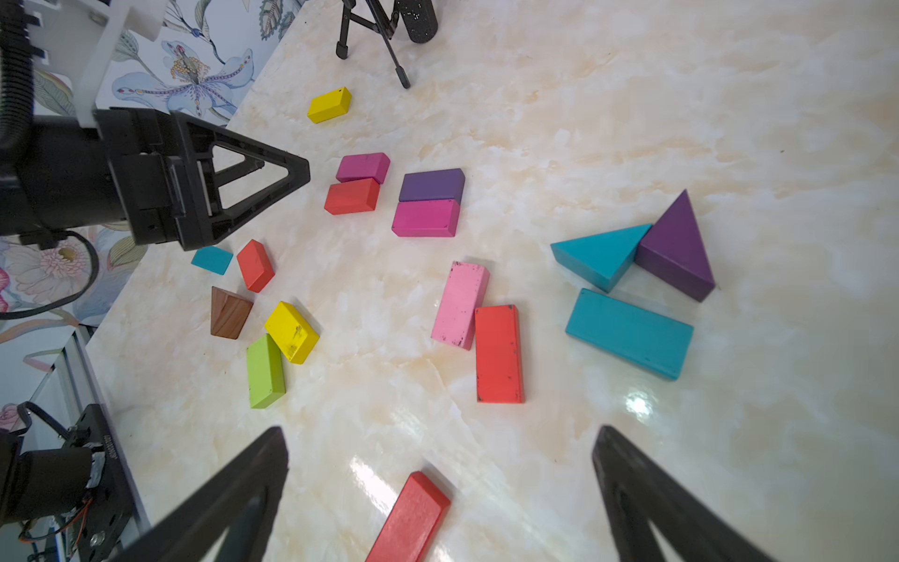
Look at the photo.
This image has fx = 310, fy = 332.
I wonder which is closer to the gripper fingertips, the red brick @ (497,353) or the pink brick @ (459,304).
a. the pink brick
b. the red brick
b
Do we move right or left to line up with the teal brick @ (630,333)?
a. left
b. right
b
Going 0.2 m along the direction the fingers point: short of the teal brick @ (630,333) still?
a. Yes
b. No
b
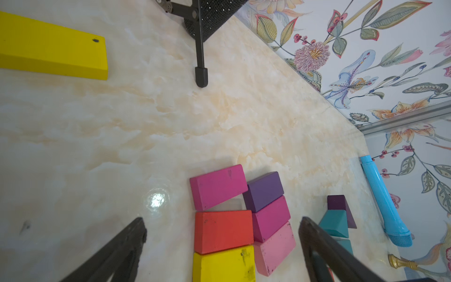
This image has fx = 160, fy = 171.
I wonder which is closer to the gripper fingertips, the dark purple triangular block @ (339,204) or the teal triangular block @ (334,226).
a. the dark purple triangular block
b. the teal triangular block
b
